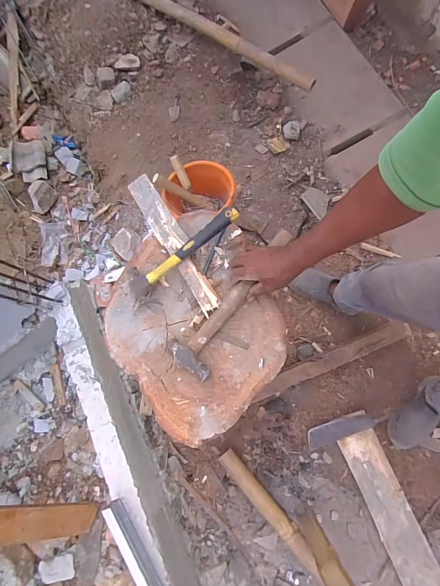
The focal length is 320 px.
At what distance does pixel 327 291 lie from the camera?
3.606 ft

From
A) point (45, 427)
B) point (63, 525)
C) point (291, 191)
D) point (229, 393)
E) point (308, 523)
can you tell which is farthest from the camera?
point (291, 191)

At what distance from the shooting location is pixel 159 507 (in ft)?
3.051

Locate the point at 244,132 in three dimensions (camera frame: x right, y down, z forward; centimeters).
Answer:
(10.3, -68.6, 136.4)

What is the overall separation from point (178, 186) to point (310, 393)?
33.28 inches

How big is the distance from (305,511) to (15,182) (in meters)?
1.730

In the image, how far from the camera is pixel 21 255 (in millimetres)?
1334

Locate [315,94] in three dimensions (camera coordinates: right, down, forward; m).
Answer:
(0.416, -0.862, 1.390)

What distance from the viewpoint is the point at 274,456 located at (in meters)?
1.060

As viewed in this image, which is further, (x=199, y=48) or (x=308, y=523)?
(x=199, y=48)

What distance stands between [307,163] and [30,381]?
1.357 metres

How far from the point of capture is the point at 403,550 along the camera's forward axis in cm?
92.2

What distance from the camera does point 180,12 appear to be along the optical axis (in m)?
1.361

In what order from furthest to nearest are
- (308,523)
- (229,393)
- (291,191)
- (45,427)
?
(291,191) > (45,427) > (308,523) > (229,393)

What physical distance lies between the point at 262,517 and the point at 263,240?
93.9 centimetres

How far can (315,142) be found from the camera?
137.9 centimetres

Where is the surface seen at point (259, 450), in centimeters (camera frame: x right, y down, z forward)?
(13.2, 52.7, 106.9)

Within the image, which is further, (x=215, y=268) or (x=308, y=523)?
(x=308, y=523)

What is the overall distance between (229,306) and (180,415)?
0.714 feet

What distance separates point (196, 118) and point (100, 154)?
17.31 inches

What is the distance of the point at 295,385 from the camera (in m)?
1.100

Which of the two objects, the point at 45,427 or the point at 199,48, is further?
the point at 199,48

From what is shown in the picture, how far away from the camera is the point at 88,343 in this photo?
970 mm
